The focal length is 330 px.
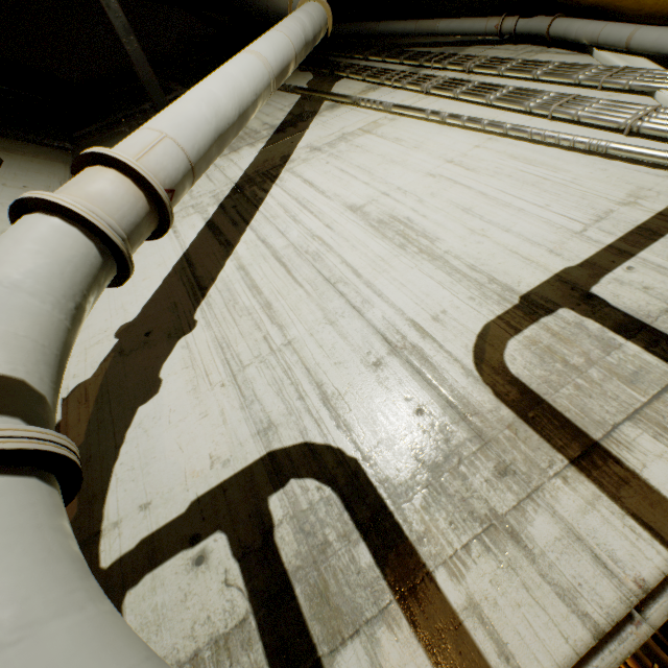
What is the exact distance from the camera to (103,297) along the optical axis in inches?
136

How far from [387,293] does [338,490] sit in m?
1.48

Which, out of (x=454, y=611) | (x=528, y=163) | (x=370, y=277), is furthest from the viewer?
(x=528, y=163)

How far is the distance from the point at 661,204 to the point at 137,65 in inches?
303

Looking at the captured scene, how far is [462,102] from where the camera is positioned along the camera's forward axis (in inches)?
188

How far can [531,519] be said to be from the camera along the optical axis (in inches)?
59.7

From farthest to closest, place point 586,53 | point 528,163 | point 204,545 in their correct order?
1. point 586,53
2. point 528,163
3. point 204,545

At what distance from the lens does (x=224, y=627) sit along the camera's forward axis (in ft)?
4.91

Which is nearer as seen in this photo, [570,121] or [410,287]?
[410,287]

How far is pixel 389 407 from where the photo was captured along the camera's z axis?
2008mm

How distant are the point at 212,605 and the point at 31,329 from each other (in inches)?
58.8

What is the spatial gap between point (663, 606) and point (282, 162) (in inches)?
210

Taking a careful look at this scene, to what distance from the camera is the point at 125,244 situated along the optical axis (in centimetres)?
206

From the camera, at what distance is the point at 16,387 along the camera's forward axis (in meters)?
1.27

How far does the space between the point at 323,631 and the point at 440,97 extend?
6309mm

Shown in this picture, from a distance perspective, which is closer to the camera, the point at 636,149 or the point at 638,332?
the point at 638,332

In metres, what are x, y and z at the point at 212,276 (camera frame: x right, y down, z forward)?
(-1.20, -0.57, 3.30)

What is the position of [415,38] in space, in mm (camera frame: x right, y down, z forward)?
(1925, -6953, 7848)

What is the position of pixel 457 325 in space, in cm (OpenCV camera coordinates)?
(85, -6, 229)

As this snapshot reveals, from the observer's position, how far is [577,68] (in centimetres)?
434

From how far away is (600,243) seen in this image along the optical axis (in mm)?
2498

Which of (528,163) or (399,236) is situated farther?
(528,163)

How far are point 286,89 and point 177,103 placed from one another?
5.42 metres
